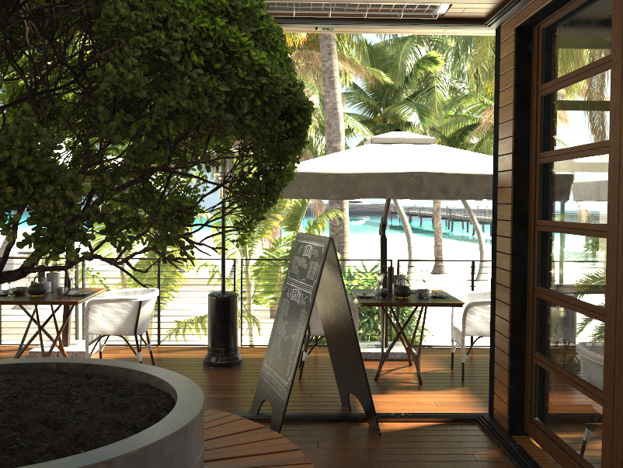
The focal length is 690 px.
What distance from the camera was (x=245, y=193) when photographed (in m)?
2.13

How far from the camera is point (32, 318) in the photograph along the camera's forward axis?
21.2 feet

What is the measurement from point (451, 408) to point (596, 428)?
70.5 inches

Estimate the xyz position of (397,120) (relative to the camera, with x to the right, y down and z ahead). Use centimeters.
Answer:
(464, -612, 3728)

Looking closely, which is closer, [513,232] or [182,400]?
[182,400]

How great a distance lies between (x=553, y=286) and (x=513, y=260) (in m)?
0.45

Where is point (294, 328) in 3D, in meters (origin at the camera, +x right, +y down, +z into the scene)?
(-0.12, 0.66, 4.86)

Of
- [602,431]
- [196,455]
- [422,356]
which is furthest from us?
[422,356]

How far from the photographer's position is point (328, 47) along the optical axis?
538 inches

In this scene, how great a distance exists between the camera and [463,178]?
540 cm

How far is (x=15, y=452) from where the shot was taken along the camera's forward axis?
7.29 ft

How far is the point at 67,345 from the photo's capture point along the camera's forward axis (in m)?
7.22

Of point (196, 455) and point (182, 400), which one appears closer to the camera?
point (196, 455)

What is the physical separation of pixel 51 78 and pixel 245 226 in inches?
76.3

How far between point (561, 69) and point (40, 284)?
4738 mm

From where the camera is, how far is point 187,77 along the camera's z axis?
65.0 inches

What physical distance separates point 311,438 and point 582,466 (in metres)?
1.74

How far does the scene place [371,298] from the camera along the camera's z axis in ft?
20.9

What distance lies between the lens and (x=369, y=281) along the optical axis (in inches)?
482

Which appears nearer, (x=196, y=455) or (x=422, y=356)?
(x=196, y=455)

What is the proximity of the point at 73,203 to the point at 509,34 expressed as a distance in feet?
13.1

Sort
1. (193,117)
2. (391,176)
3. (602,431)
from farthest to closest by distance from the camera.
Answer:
1. (391,176)
2. (602,431)
3. (193,117)

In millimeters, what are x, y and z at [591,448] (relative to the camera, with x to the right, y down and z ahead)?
(1560, 1192, 3875)
